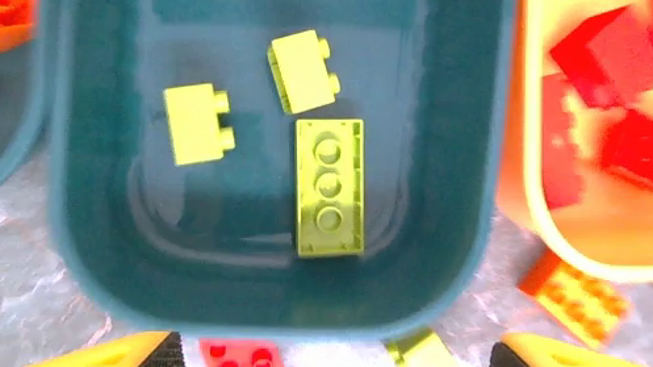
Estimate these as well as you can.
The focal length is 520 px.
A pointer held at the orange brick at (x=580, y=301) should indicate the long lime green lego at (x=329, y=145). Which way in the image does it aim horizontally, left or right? left
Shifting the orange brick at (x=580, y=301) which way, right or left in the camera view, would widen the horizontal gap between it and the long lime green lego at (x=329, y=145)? right
